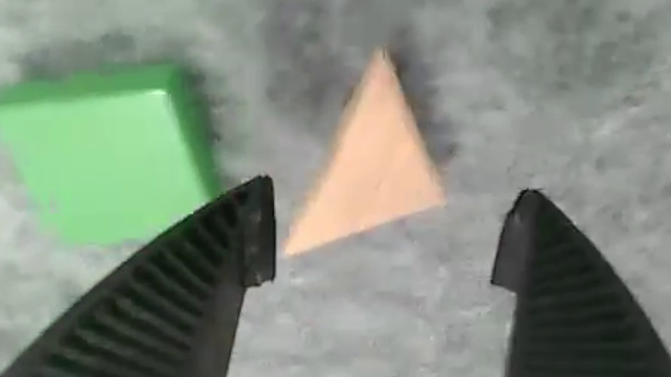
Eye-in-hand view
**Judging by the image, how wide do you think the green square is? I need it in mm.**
36 mm

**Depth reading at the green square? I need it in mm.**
121 mm

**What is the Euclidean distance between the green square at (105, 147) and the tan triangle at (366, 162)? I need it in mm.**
48 mm

